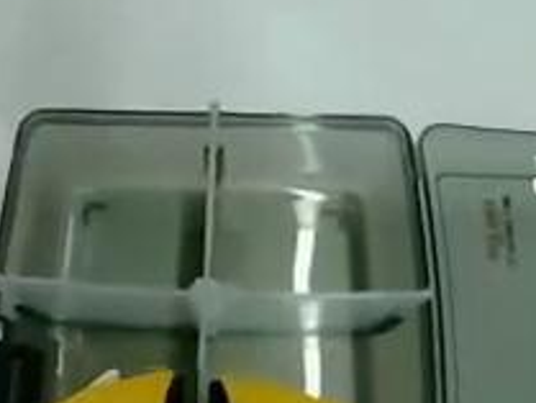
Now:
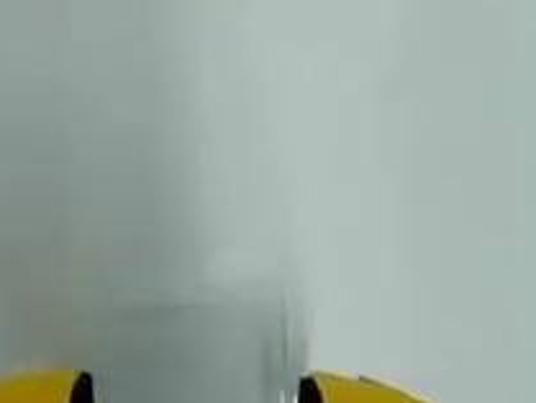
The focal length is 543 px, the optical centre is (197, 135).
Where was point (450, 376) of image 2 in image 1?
out of view
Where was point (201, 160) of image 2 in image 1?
out of view
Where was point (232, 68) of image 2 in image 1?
out of view
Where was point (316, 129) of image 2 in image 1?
out of view
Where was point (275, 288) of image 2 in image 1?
out of view
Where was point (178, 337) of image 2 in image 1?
out of view
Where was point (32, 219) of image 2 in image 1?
out of view
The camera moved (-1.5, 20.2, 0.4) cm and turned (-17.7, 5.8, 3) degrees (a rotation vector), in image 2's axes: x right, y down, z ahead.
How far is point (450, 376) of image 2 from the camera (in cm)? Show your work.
Match in image 1: out of view, so can't triangulate
Depth by eye ≈ 13.0 cm
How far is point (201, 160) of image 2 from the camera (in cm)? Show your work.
Match in image 1: out of view, so can't triangulate
Depth by eye ≈ 13.9 cm
